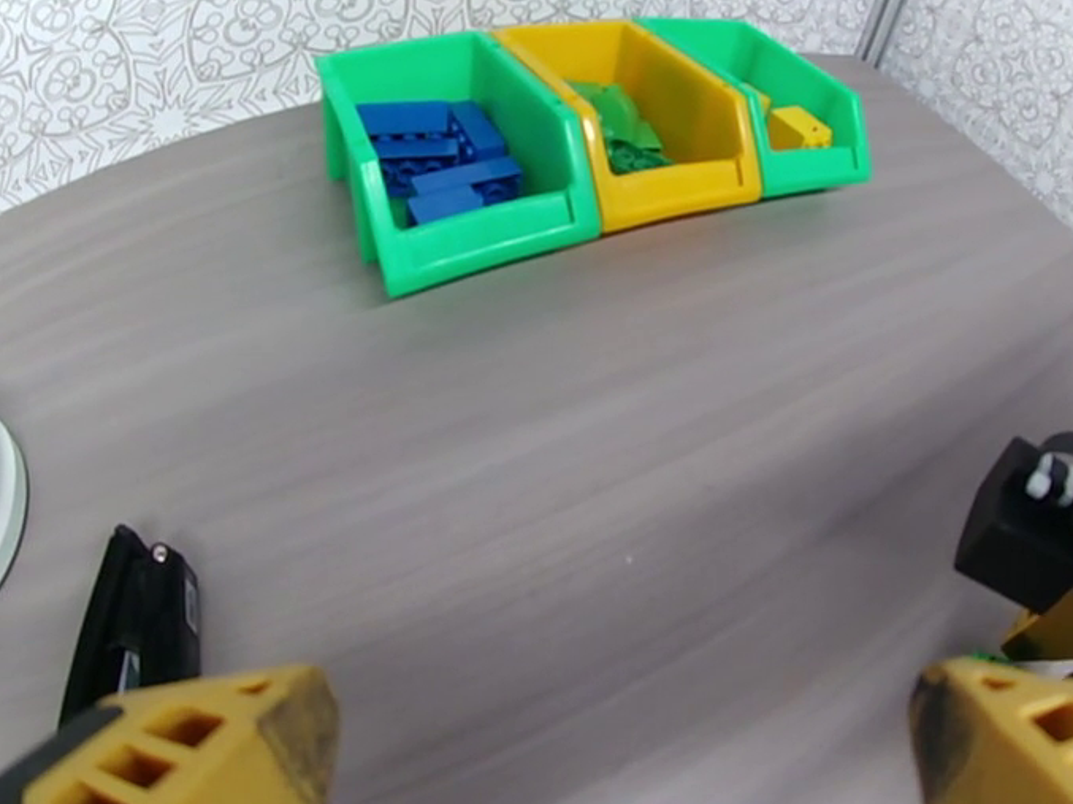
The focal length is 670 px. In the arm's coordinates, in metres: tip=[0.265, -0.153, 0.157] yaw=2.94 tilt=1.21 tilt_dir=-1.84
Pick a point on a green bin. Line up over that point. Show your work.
Green bin: at (454, 65)
Going straight down, the gripper lands at: (540, 800)
Gap right in the image ≈ -0.093 m
Gap up in the image ≈ 0.406 m
Image right, in the arm's axes = (cos(yaw), sin(yaw)) = (cos(2.94), sin(2.94)) = (-0.980, 0.200)
Image up, in the arm's axes = (-sin(yaw), cos(yaw)) = (-0.200, -0.980)
Move = gap right * image right + gap up * image up = -0.093 * (-0.980, 0.200) + 0.406 * (-0.200, -0.980) = (0.010, -0.416) m
New position = tip + move = (0.265, -0.153) + (0.010, -0.416) = (0.275, -0.569) m
Distance to move = sqrt(0.010^2 + (-0.416)^2) = 0.416 m
Lined up already (within 0.02 m)? 0.416 >= 0.02, so no
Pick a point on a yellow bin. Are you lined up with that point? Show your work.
Yellow bin: at (701, 122)
Going straight down, the gripper lands at: (540, 800)
Gap right in the image ≈ 0.078 m
Gap up in the image ≈ 0.386 m
Image right, in the arm's axes = (cos(yaw), sin(yaw)) = (cos(2.94), sin(2.94)) = (-0.980, 0.200)
Image up, in the arm's axes = (-sin(yaw), cos(yaw)) = (-0.200, -0.980)
Move = gap right * image right + gap up * image up = 0.078 * (-0.980, 0.200) + 0.386 * (-0.200, -0.980) = (-0.154, -0.363) m
New position = tip + move = (0.265, -0.153) + (-0.154, -0.363) = (0.111, -0.516) m
Distance to move = sqrt((-0.154)^2 + (-0.363)^2) = 0.394 m
Lined up (within 0.02 m)? 0.394 >= 0.02, so no
